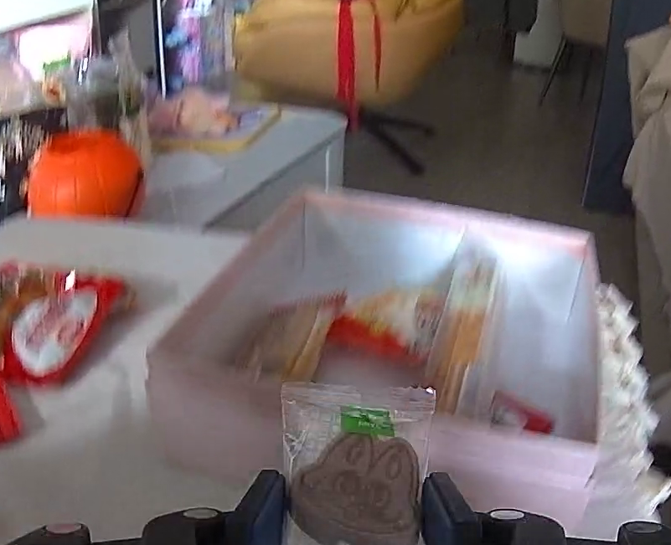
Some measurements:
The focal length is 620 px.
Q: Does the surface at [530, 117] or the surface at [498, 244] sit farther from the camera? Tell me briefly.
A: Farther: the surface at [530, 117]
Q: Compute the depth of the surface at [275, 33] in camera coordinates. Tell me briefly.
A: Roughly 174.7 cm.
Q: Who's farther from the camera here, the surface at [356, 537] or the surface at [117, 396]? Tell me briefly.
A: The surface at [117, 396], I'd say.
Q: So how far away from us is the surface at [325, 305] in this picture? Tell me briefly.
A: Around 37.1 cm.
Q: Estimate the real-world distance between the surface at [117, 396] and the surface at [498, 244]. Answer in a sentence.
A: The distance is about 25.0 cm.
